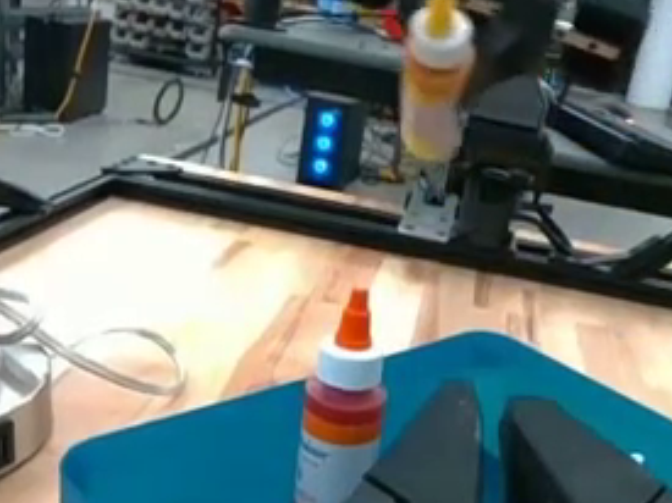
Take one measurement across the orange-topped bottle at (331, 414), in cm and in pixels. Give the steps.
Actual size ≈ 3.2 cm
Opposite edges: (303, 411), (381, 421)
Size in pixels = √((381 - 303)² + (421 - 411)²) = 79 px
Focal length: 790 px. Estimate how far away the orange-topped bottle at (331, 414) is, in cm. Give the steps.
Depth = focal length · actual size / size in pixels = 790 · 3.2 / 79 = 32.0 cm
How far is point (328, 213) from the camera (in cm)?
93.8
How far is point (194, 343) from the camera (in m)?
0.608
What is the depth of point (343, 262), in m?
0.834
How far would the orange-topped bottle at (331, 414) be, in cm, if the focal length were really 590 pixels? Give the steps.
Depth = focal length · actual size / size in pixels = 590 · 3.2 / 79 = 23.9 cm
